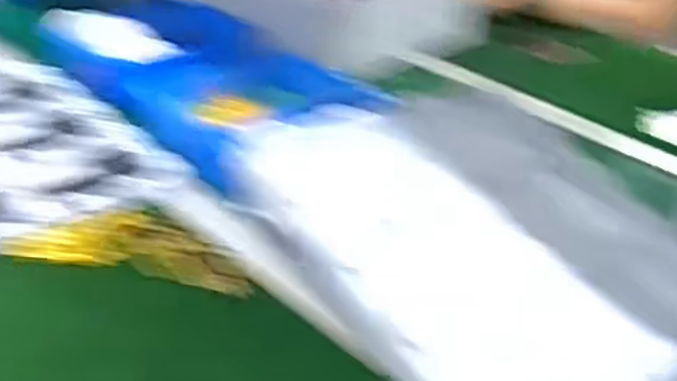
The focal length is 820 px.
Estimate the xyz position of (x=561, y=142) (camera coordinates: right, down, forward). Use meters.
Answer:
(0.191, -0.040, 0.718)

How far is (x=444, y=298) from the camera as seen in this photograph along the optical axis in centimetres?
61.7

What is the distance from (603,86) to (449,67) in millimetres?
210

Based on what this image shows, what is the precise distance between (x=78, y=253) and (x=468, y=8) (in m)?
0.691

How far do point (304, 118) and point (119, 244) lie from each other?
190mm

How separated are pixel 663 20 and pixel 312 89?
62.3 cm

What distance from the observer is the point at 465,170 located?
691 millimetres

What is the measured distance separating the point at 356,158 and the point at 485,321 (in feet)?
0.571

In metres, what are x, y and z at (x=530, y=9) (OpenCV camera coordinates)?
(0.291, -0.275, 1.284)

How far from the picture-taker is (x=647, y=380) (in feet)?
1.817

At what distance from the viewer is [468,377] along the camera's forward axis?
572 mm

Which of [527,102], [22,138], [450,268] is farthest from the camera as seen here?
[527,102]

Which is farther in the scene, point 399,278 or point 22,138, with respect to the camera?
point 22,138

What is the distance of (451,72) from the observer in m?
1.061

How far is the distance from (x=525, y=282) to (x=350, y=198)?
0.493ft

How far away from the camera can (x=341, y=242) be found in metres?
0.638

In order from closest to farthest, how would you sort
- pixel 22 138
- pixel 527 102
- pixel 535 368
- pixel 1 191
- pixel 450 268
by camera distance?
pixel 535 368 < pixel 450 268 < pixel 1 191 < pixel 22 138 < pixel 527 102

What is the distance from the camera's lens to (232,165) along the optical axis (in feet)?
2.146

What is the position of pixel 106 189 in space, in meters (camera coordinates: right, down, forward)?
(-0.212, 0.000, 0.732)

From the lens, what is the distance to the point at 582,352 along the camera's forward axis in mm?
580

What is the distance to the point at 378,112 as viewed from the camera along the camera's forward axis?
0.720 m

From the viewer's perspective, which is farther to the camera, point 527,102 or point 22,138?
point 527,102

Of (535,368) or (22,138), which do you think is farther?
(22,138)
